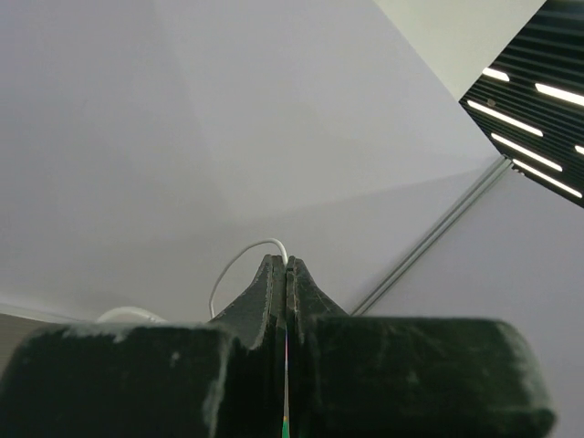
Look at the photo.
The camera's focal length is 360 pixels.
1. Identify the one closer to the camera: the surface at column 214, row 246 or the surface at column 478, row 105.
surface at column 214, row 246
2. Is the surface at column 8, row 277 nearer than 130 cm to the camera or not?
yep
3. Range to the surface at column 88, row 257, in cm? Number only.
76.6
4. Please estimate how far the surface at column 88, row 257 lies from the surface at column 478, row 105. (in cm) Number only.
467.8
5. closer one? the surface at column 59, row 276 / the surface at column 391, row 224
surface at column 59, row 276
6. What's the z-distance of the surface at column 421, row 232 from the camera, in cm? Number only.
107.9
